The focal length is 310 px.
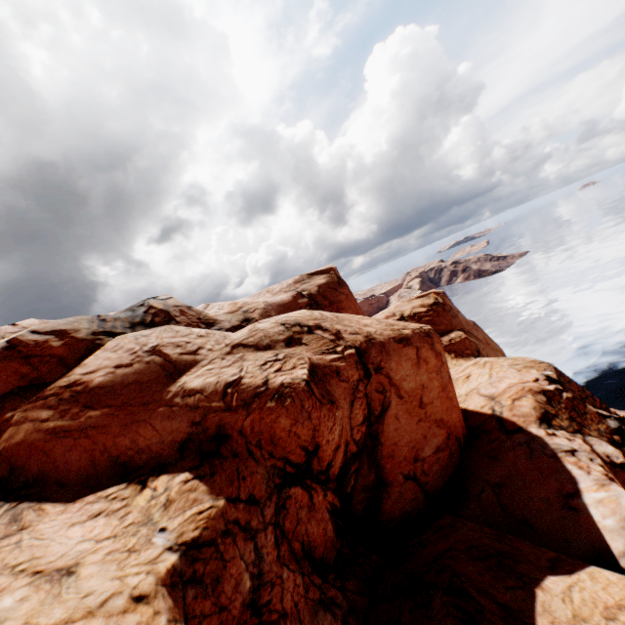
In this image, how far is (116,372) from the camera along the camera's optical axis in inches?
551

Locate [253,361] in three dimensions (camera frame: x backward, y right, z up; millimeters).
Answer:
(-15023, -2840, -2371)

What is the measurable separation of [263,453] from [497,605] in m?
8.78

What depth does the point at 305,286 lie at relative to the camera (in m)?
26.5

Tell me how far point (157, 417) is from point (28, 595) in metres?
6.08

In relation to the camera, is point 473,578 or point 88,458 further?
point 88,458

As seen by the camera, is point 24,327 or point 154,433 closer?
point 154,433

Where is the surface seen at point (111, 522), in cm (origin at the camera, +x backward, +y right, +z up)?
(-932, -599, -628)

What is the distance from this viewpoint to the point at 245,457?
12094 millimetres

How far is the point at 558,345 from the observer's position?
53.6 m

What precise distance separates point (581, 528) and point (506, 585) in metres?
5.85

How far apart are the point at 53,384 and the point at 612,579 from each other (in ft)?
74.8

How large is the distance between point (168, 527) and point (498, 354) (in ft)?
142

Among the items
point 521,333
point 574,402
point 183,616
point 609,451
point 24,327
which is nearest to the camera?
point 183,616

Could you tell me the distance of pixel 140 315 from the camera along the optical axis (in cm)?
1873

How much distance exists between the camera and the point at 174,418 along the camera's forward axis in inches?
492

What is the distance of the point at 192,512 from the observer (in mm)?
9773

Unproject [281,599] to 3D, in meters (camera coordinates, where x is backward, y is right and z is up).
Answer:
(-9.34, -0.92, -8.56)

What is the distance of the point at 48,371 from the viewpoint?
14.6m

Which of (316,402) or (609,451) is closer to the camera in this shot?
(316,402)

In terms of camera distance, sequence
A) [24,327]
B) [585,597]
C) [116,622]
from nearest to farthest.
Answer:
[116,622]
[585,597]
[24,327]

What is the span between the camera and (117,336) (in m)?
17.1

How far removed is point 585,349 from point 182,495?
61124 mm
